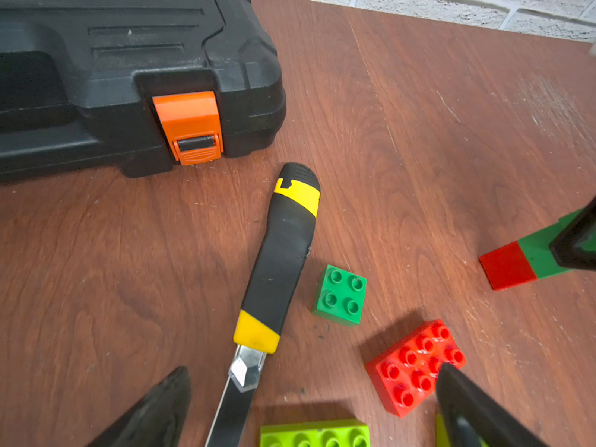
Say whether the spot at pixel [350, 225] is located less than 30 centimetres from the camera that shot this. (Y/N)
Y
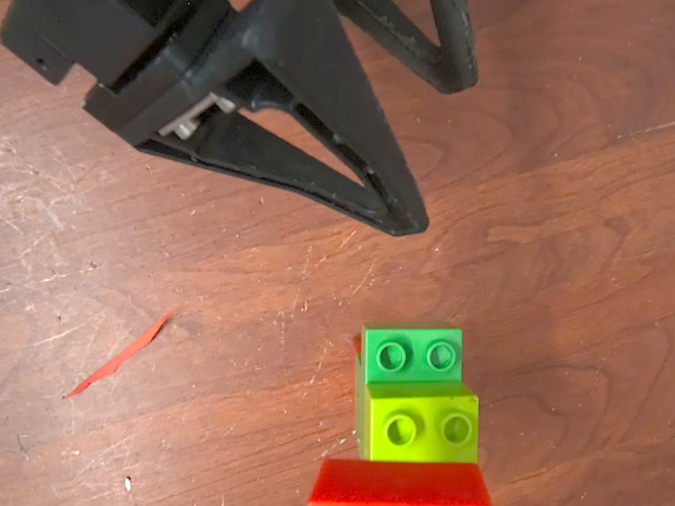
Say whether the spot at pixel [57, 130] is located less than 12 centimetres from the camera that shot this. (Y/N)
N
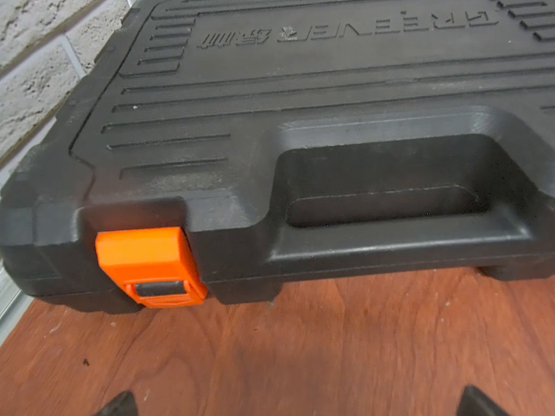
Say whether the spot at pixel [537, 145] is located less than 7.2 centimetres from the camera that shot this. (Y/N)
N
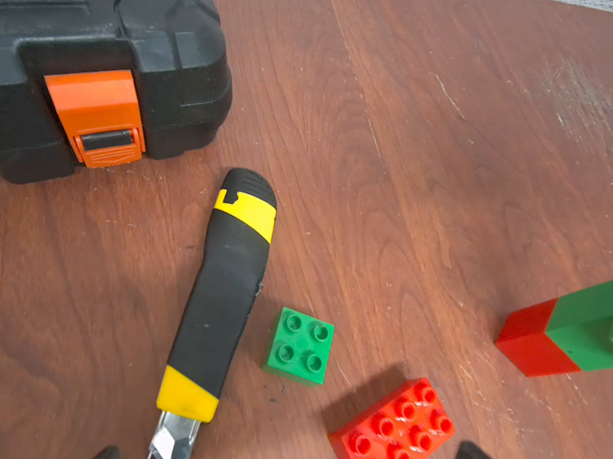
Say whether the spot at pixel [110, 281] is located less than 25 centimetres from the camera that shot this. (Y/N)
Y
